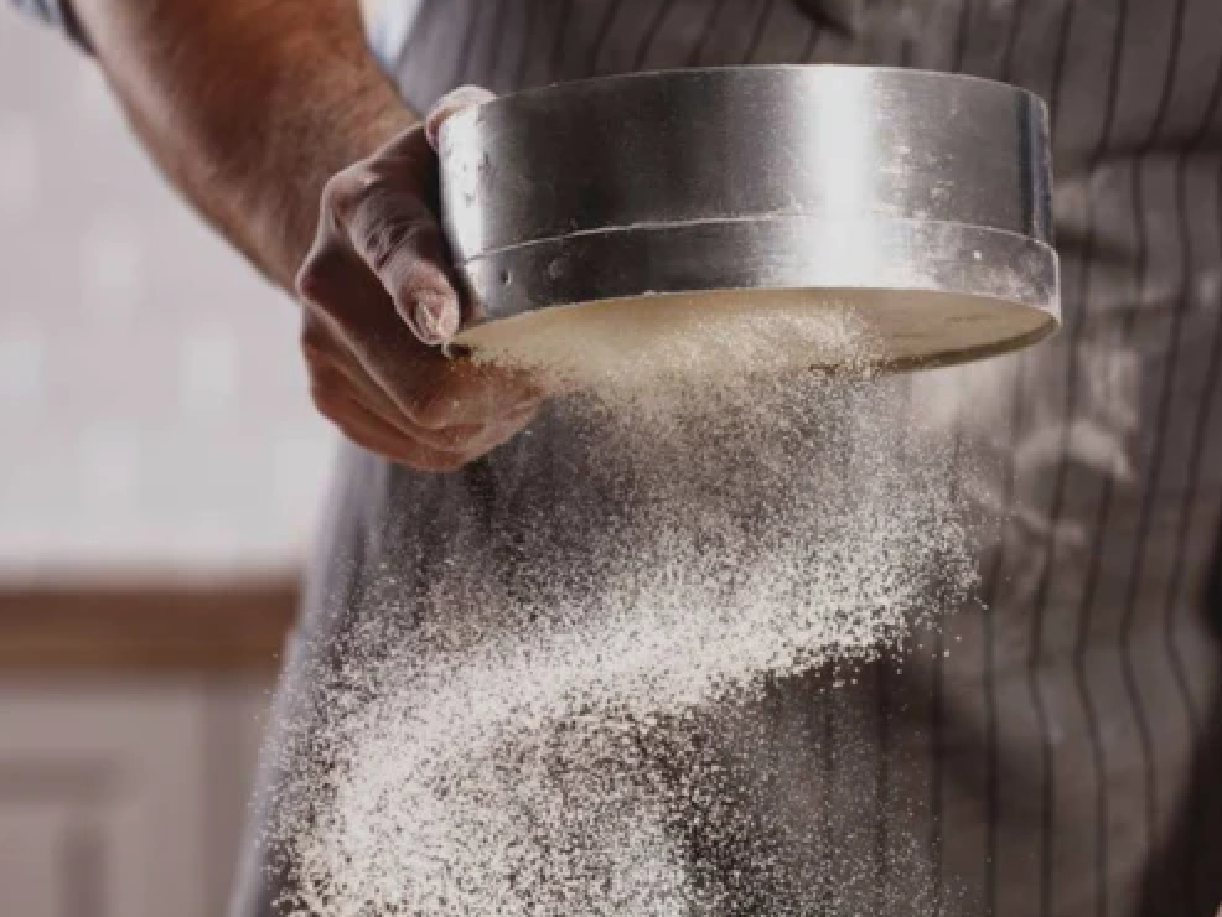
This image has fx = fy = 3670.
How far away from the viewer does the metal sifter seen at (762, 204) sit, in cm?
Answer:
About 120.8 cm.
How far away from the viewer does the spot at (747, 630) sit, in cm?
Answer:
About 157.7 cm.
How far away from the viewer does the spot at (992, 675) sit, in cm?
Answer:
About 171.2 cm.
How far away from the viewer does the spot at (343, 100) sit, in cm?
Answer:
About 161.8 cm.
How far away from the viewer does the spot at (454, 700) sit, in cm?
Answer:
About 158.1 cm.
